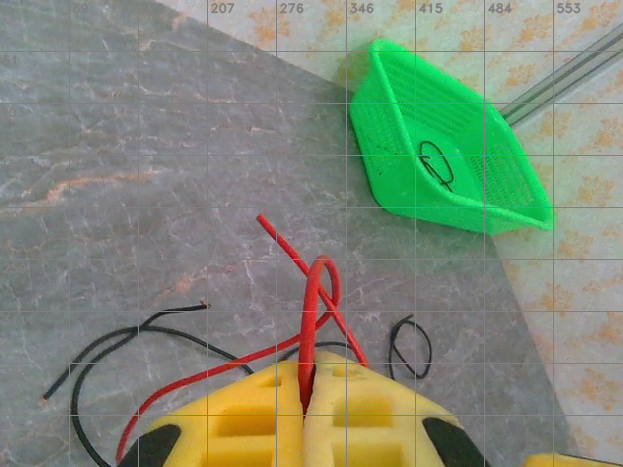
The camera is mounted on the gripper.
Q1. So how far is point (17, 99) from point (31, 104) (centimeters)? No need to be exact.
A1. 1

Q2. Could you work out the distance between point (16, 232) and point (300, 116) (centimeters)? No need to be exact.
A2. 34

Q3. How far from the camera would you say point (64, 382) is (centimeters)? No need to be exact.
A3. 23

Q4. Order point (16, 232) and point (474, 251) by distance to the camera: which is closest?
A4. point (16, 232)

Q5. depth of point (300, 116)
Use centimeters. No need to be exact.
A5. 50

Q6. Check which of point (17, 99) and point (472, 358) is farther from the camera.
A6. point (472, 358)

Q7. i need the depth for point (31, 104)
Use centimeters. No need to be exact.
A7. 30

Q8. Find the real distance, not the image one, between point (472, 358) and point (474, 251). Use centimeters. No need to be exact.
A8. 19

